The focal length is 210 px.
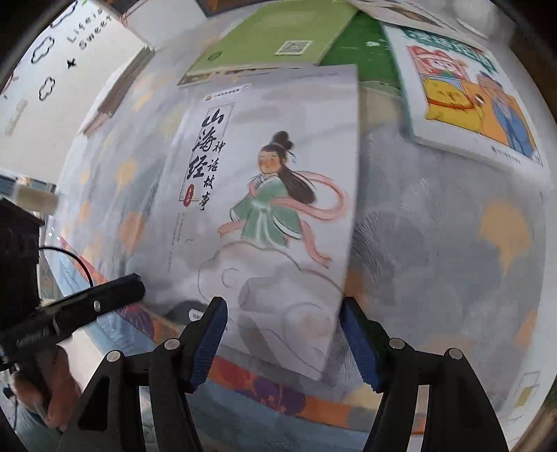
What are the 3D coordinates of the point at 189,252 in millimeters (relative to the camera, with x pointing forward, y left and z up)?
(156, 70, -6)

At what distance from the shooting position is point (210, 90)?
0.178 metres

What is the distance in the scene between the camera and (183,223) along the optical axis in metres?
0.162

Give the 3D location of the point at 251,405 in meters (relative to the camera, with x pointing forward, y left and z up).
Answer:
(0.127, 0.021, -0.122)

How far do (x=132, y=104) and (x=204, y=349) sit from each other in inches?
15.91

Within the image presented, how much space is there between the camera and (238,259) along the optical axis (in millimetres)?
141

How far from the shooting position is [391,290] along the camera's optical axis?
0.363 ft

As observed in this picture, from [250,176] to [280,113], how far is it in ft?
0.191

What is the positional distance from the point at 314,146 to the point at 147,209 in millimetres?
164

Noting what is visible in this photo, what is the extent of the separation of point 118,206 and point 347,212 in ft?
0.823

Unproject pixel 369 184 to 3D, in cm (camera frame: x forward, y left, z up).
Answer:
(12.0, -5.5, 3.7)

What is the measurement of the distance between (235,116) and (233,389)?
22.2 cm

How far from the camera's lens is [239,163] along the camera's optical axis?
0.495ft

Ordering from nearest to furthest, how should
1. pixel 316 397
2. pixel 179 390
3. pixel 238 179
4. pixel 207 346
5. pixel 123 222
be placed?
pixel 179 390 → pixel 207 346 → pixel 316 397 → pixel 238 179 → pixel 123 222

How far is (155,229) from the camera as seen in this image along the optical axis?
6.84 inches

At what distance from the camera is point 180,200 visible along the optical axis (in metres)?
0.166

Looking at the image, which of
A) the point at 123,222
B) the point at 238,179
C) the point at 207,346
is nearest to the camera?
the point at 207,346

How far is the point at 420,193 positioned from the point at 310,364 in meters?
0.126

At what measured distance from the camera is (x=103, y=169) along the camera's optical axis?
242 mm

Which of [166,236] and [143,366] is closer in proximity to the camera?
[143,366]

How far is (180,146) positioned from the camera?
17.8 cm

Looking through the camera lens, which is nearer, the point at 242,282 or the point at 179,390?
the point at 179,390

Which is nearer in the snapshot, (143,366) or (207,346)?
(143,366)
